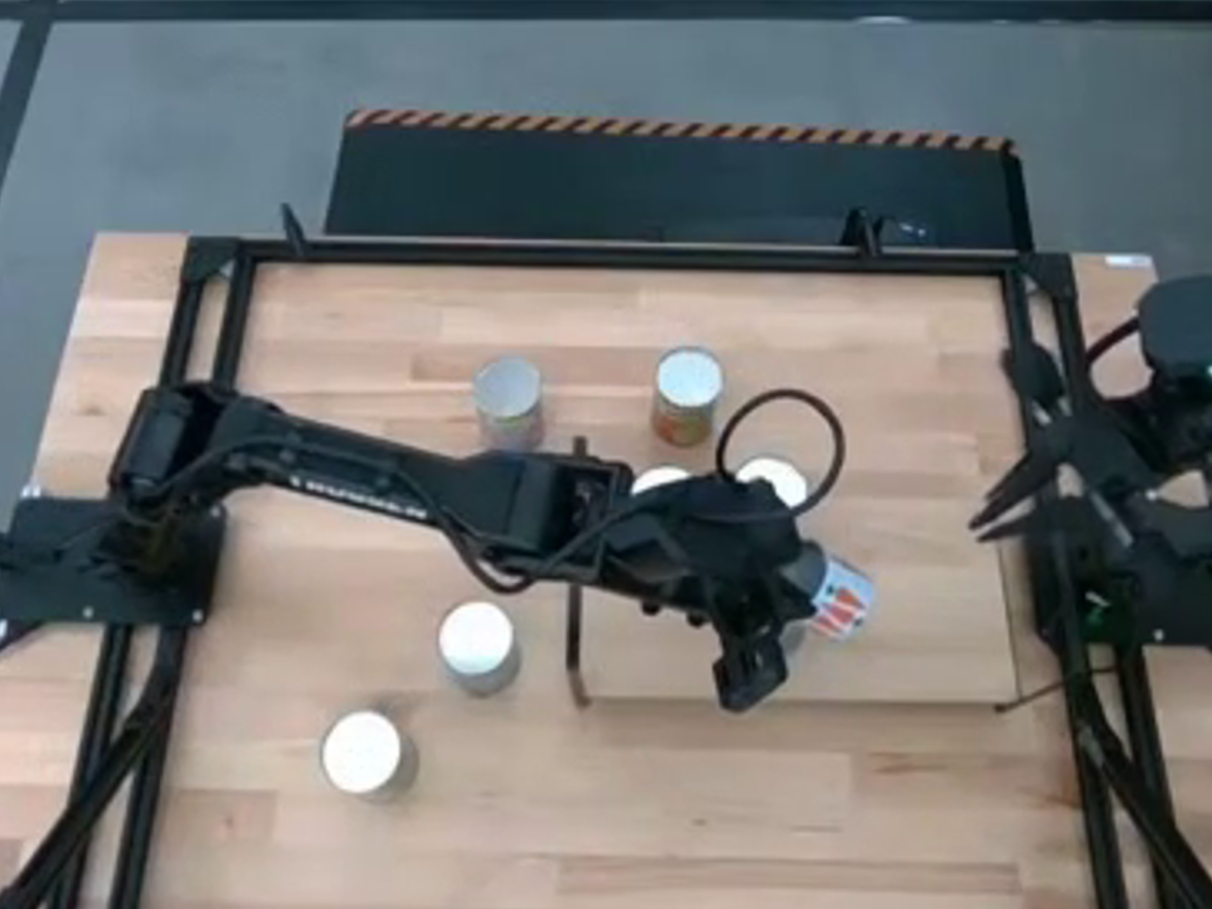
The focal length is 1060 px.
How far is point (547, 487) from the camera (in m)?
0.675
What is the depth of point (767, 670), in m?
0.690
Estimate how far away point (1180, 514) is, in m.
0.901
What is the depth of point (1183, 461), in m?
0.678
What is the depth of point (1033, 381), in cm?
71.0
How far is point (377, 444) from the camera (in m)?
0.673
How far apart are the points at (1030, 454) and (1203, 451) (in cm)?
10.3
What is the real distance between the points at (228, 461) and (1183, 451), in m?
0.592
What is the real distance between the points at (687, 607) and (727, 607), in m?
0.029
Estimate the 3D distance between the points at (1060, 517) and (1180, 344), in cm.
14.5
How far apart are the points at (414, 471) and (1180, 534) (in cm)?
64.9
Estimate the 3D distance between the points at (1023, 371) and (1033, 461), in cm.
6.1
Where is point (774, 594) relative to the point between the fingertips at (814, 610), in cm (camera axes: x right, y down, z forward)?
-4.0, -2.2, -6.0
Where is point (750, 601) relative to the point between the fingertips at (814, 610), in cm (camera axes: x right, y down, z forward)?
-5.8, -1.9, -7.1
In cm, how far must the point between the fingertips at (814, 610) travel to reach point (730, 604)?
10.0
